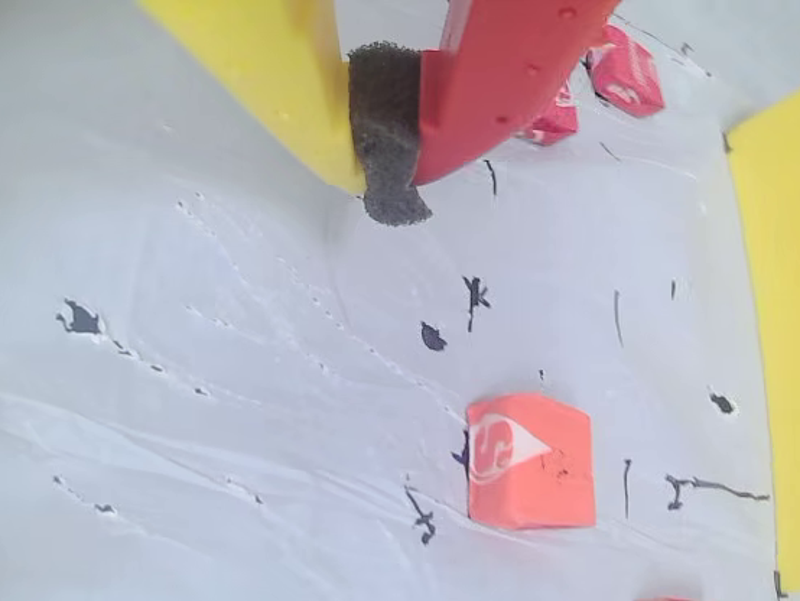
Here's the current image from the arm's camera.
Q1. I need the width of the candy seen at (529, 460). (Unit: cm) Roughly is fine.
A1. 10

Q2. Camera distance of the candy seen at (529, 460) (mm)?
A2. 266

